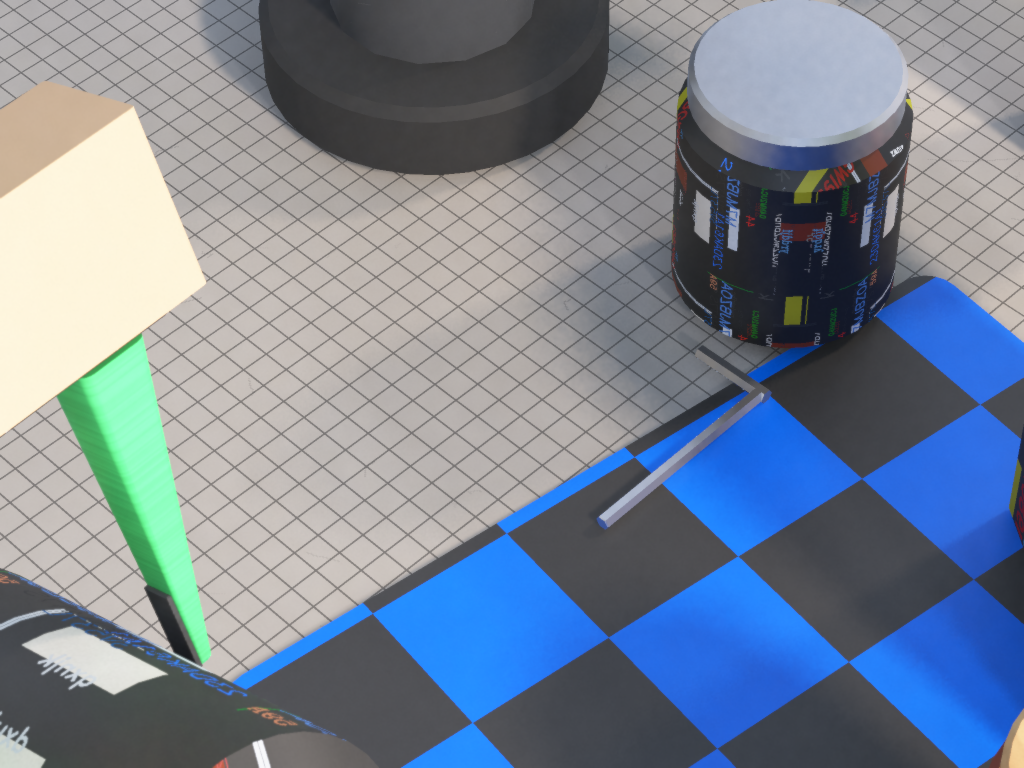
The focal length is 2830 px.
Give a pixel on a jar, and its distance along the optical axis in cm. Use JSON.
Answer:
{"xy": [790, 173], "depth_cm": 95.7}

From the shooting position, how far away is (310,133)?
109.3cm

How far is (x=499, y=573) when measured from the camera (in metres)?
0.956

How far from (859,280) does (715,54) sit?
0.316 feet

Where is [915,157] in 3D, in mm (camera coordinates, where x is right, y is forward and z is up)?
(155, 1091, 87)

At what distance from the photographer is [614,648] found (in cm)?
93.4

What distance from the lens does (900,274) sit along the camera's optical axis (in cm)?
104.9

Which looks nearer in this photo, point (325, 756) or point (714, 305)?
point (325, 756)

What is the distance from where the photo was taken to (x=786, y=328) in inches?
39.65

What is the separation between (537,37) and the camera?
108.8 cm

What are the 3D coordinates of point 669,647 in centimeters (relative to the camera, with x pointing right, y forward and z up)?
(5.2, 93.4, -8.7)

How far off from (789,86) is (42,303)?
1.399ft

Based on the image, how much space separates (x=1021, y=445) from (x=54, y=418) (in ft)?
1.111

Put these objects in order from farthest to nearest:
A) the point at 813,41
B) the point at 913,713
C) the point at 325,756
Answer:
the point at 813,41 → the point at 913,713 → the point at 325,756

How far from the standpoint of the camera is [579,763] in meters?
0.904

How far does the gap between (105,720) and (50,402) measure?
41.9 centimetres

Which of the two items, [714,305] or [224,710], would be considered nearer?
[224,710]

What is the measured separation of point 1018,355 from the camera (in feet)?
3.343
